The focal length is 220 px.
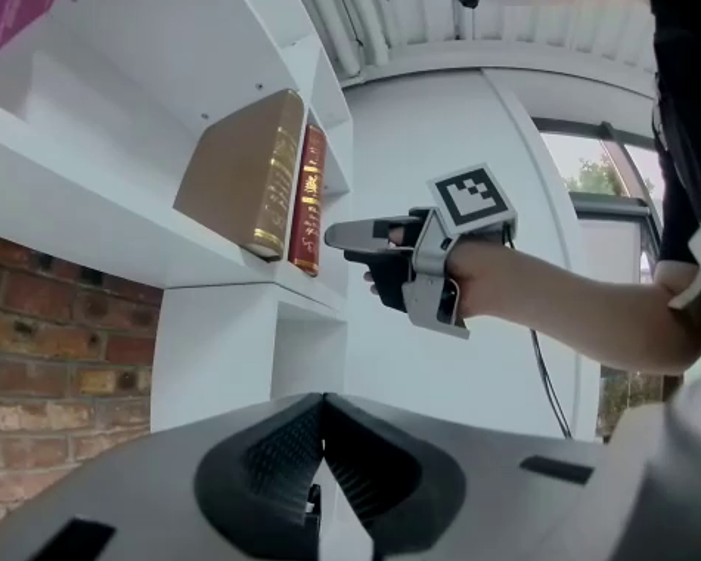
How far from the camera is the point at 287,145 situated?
8.40 inches

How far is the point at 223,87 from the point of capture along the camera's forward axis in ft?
0.866

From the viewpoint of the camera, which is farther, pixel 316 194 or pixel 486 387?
pixel 486 387

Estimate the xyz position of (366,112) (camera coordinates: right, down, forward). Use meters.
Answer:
(0.117, -0.946, 1.108)

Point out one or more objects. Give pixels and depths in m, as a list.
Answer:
- red book (310, 200): 0.320 m

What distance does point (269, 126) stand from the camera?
212mm

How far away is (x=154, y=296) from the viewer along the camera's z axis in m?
0.320

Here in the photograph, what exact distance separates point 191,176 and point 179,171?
15.1cm

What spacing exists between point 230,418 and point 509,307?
0.745 ft

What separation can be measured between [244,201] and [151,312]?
0.323m

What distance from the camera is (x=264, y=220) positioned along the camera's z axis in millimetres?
183

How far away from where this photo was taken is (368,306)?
0.832m

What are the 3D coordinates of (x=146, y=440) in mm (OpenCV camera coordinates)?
(-63, 52, 44)

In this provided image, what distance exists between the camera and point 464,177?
198mm

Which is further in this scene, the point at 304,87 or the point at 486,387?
the point at 486,387

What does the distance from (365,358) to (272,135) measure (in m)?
0.737

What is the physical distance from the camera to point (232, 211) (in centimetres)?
18.9

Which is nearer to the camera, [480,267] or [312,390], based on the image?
[480,267]
